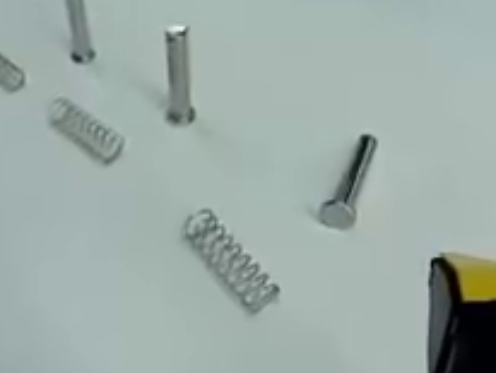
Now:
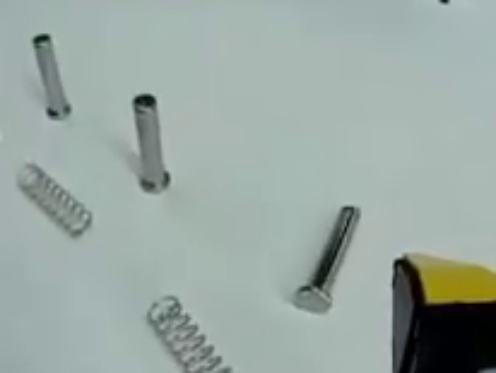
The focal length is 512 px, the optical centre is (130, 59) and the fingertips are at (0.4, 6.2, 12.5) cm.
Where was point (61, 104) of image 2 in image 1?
[86, 49]
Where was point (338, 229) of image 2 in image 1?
[357, 154]
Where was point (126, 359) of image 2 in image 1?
[163, 271]
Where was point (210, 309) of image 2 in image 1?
[241, 224]
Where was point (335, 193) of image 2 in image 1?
[351, 126]
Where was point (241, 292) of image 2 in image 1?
[270, 208]
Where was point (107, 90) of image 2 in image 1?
[130, 39]
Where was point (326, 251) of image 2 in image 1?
[346, 172]
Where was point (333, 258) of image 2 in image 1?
[354, 177]
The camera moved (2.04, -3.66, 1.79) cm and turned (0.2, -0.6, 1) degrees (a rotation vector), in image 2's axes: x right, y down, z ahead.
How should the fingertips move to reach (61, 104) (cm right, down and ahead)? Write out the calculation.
In image 1: (86, 49)
Lens distortion: small
With the camera's turn undone = (86, 49) rotated by (-0.2, 0.6, -1) degrees = (91, 52)
Parallax in y = 52 − 104 = -52 px
Pixels from centre = 52 − 59 = -7 px
Depth = (focal length × move down − pixels from centre × move ahead) / parallax = (512 × (-3.66) − (-7) × 1.79) / (-52) = (-1873.92 − (-12.53)) / (-52) = -1861.39 / (-52) = 35.8 cm
Right of the camera = (x − centre x) × depth / focal length = (61 − 130) × 35.8 / 512 = -4.8 cm
Down from the camera = (y − centre y) × depth / focal length = (104 − 59) × 35.8 / 512 = 3.1 cm
Offset = (right, down, depth) − fingertips = (-4.8, 3.1, 35.8) − (0.4, 6.2, 12.5) = (-5.2, -3.1, 23.3) cm
If I closed now, would that point be between the fingertips? no
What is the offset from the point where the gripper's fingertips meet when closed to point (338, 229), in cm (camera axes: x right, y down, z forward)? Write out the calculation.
In image 1: (357, 154)
Lens distortion: too large to triangulate
Estimated depth ≈ 23.5 cm
Right of the camera ≈ 10.6 cm
Down from the camera ≈ 8.7 cm
Offset = (right, down, depth) − fingertips = (10.6, 8.7, 23.5) − (0.4, 6.2, 12.5) = (10.2, 2.5, 11.0) cm
If I closed now, would that point be between the fingertips? no
